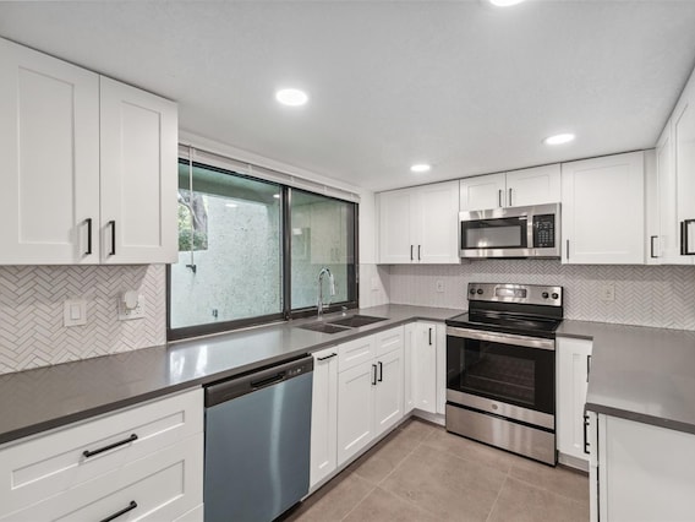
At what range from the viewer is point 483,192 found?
297 cm

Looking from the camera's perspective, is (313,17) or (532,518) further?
(532,518)

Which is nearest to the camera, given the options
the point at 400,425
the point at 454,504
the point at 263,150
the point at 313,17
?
the point at 313,17

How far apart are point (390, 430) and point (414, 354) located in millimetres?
630

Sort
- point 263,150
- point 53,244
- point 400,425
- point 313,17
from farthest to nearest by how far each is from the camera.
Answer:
point 400,425 → point 263,150 → point 53,244 → point 313,17

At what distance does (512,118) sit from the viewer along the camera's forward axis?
5.97 feet

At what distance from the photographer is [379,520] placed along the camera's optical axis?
1.87 meters

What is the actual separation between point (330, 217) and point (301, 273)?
692 mm

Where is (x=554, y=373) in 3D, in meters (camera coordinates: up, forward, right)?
(-0.75, 2.31, 1.38)

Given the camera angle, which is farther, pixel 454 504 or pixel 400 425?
pixel 400 425

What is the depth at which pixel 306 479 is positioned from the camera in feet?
6.35

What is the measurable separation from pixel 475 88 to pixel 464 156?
995mm

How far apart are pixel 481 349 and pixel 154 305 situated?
7.29 ft

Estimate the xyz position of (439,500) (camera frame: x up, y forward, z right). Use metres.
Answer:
(-1.39, 2.02, 0.54)

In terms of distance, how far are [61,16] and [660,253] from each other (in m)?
3.12

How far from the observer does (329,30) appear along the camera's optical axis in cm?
115

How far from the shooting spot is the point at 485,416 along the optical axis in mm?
2587

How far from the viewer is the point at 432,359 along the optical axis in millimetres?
2893

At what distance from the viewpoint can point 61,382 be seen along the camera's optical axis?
53.6 inches

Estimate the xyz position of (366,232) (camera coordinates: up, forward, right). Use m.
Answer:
(0.30, 3.63, 0.20)

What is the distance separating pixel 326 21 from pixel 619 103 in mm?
1472

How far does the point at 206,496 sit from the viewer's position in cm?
148

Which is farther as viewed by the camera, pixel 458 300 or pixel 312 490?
pixel 458 300
